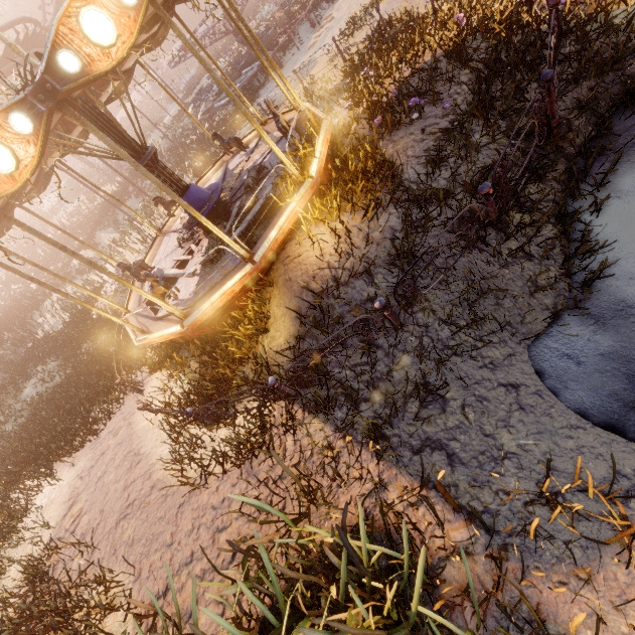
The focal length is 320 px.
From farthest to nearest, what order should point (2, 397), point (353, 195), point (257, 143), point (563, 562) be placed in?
point (2, 397) > point (257, 143) > point (353, 195) > point (563, 562)

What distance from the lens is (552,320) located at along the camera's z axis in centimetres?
422

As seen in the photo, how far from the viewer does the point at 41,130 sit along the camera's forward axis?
3.96 meters

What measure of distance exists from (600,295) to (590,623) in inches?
133

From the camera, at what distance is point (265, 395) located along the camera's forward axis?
17.3ft

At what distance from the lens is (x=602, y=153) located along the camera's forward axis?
4.85m

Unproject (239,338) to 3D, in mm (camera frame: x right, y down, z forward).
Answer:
(-1739, 469, 7114)

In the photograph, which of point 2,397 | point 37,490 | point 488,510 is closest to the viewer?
point 488,510

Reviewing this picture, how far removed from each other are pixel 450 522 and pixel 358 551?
0.99 meters

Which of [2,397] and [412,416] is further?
[2,397]

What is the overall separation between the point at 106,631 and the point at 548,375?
22.3 feet

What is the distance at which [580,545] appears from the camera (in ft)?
8.84

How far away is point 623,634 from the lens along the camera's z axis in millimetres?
2238

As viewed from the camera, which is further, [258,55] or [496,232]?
[258,55]

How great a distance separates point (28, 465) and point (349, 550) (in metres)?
10.2

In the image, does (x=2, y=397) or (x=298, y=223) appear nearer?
(x=298, y=223)

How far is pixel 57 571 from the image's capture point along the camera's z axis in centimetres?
567

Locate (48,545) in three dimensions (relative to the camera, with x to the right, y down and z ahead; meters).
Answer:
(-4.76, 4.04, 5.69)

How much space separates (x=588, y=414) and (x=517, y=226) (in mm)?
2443

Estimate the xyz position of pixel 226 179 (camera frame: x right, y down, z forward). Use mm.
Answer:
(-2890, -4390, 10223)

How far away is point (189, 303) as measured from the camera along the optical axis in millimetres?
7261

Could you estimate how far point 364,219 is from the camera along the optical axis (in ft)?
18.4

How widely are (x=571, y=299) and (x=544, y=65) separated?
4271 mm
